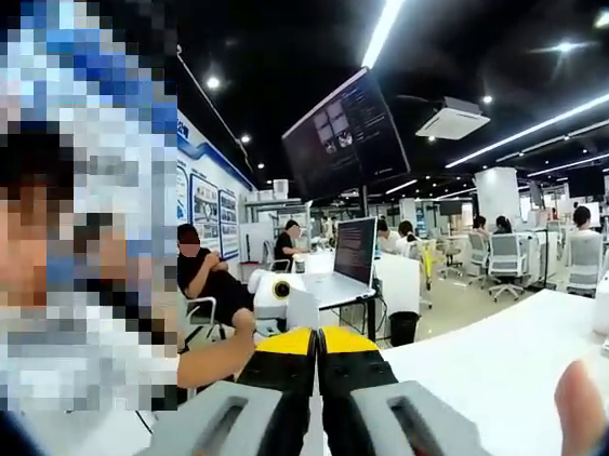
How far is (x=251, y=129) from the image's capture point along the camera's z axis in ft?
11.237

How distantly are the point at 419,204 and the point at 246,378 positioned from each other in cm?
540.3

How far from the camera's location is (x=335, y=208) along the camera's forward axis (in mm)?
4967

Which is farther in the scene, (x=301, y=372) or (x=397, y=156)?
(x=397, y=156)

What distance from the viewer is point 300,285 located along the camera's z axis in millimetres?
314

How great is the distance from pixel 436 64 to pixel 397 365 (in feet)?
9.164

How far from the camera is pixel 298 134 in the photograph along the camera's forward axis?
94.5cm

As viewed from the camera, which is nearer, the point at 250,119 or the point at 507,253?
the point at 507,253

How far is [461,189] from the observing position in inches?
183.80

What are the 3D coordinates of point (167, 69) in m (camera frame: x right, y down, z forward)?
(-1.473, -1.649, 1.626)

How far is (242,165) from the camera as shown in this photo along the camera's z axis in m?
4.692

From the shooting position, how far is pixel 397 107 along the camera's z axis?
8.916ft

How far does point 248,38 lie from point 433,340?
99.19 inches

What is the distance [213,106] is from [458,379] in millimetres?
3442

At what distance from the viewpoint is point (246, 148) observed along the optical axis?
4.137 metres

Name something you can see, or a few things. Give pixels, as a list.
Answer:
- white table (508,362)

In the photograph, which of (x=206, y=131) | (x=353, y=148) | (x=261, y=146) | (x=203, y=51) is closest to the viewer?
(x=353, y=148)

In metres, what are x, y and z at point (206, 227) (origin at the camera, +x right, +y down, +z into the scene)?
(-1.328, -0.005, 2.873)
